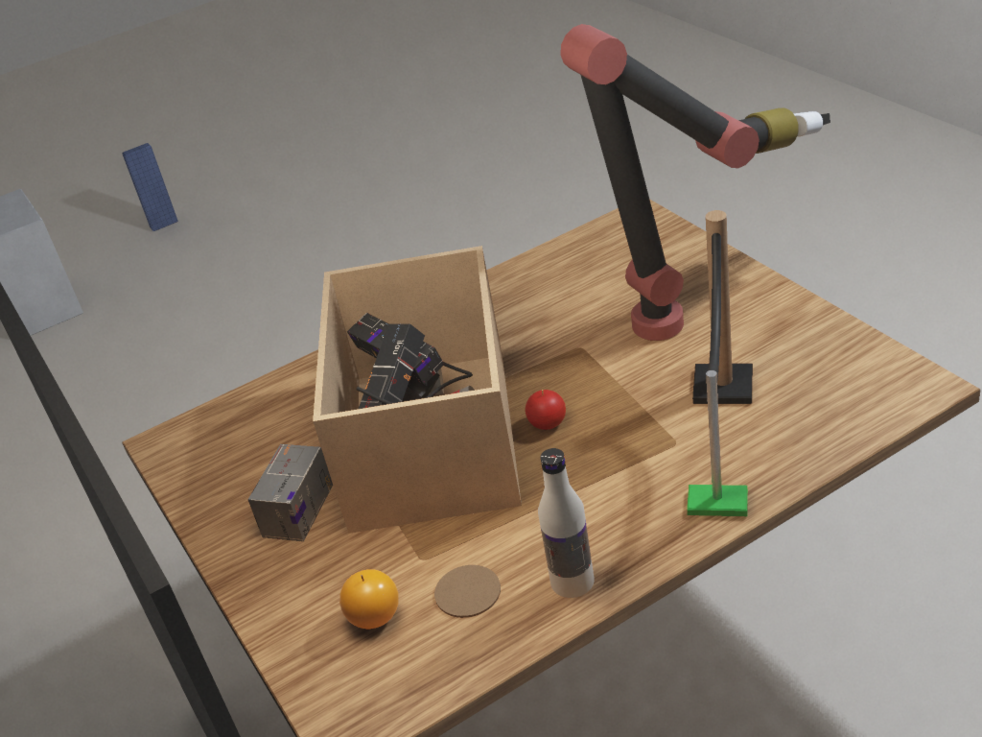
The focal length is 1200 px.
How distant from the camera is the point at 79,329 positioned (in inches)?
143.15

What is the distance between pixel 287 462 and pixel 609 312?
65.1 centimetres

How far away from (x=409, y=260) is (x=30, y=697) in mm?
1341

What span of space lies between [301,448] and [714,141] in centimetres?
78.5

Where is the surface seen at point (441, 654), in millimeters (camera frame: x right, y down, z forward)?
(-65, 375, 1569)

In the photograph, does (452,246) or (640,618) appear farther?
(452,246)

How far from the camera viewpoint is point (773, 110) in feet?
6.266

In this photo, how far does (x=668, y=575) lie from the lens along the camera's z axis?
1.617 metres

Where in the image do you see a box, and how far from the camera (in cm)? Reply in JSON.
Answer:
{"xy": [291, 492], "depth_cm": 174.2}

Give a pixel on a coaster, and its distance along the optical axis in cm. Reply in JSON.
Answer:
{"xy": [467, 591], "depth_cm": 164.3}

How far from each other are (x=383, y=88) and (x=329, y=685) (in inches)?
137.48

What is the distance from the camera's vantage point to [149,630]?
261.6 centimetres

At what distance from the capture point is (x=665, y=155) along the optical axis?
3934mm

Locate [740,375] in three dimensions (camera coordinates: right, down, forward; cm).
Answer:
(39.7, 1.1, 190.0)

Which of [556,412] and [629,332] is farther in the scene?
[629,332]

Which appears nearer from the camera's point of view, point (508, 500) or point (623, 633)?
point (508, 500)

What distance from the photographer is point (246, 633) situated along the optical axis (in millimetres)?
1649

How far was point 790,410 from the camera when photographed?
1.841 meters

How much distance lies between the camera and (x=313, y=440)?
1.957 meters
